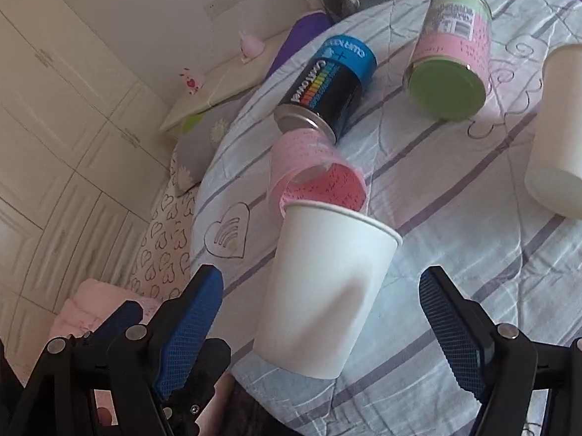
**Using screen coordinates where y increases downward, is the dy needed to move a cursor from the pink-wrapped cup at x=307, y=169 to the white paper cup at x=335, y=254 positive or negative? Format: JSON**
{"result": "positive"}

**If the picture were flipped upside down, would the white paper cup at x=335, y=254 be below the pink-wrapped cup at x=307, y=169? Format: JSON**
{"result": "no"}

